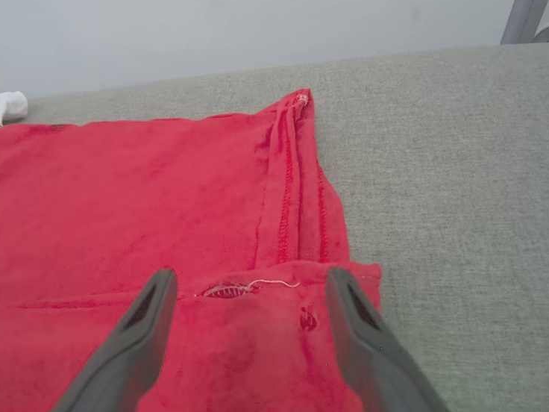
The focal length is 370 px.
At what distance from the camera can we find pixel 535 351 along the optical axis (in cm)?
15.8

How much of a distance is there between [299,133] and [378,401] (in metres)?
0.189

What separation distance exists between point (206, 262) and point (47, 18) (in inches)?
17.18

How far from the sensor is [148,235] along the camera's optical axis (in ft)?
0.686

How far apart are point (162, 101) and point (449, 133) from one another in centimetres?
22.2

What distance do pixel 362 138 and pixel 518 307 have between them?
12.7 cm

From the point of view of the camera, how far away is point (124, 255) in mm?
202

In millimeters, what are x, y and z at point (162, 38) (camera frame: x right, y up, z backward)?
(-143, 213, -461)

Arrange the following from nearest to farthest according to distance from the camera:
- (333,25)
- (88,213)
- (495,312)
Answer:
(495,312), (88,213), (333,25)

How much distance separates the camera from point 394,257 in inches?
7.45

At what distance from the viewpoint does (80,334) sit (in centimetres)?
15.9

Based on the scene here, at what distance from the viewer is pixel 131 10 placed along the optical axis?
433 mm

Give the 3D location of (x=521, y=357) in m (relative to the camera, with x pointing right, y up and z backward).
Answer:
(0.102, -0.062, -0.157)

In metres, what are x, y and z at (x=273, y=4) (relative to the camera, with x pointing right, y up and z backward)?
(-0.002, 0.233, -0.432)

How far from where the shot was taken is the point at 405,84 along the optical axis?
0.920 ft

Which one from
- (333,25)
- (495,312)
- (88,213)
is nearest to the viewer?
(495,312)

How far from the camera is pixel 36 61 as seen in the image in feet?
1.576

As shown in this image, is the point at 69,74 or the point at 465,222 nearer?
the point at 465,222

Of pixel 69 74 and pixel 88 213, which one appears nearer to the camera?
pixel 88 213

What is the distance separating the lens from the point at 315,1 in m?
0.430

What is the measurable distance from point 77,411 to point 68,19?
1.683ft

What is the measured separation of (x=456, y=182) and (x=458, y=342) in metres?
0.091

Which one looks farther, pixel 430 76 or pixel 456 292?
pixel 430 76
